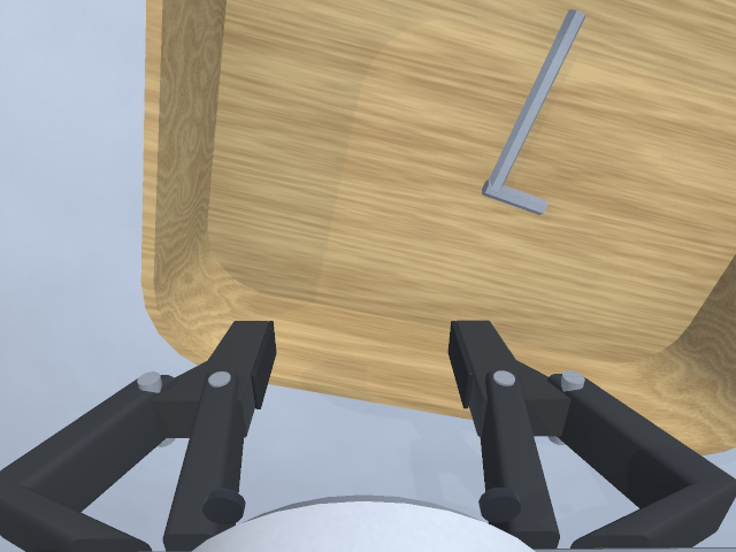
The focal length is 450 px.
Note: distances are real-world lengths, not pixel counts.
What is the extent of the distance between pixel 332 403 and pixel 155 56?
0.17m

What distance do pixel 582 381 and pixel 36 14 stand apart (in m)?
0.20

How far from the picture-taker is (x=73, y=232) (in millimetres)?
186

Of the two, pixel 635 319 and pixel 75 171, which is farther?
pixel 635 319

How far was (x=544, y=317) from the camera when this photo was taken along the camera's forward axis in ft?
0.67

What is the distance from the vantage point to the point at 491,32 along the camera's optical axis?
15.3cm

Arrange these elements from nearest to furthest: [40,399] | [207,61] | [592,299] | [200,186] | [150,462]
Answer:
1. [207,61]
2. [200,186]
3. [592,299]
4. [40,399]
5. [150,462]

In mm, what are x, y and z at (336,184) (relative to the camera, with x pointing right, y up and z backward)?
(-12, 35, -176)

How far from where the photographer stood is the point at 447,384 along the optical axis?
0.17 meters

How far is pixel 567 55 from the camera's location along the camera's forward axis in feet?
0.51

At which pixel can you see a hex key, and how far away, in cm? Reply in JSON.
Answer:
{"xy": [528, 119], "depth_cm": 16.0}

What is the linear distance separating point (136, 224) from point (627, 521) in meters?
0.19

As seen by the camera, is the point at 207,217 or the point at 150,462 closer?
the point at 207,217

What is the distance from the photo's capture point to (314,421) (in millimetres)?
234

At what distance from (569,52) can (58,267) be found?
0.22 metres

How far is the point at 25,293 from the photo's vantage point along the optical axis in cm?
19.9

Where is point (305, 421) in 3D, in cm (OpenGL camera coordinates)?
(-3.2, -7.5, -23.4)

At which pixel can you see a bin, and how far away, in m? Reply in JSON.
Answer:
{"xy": [392, 223], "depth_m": 0.183}

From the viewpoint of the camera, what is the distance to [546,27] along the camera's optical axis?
152mm
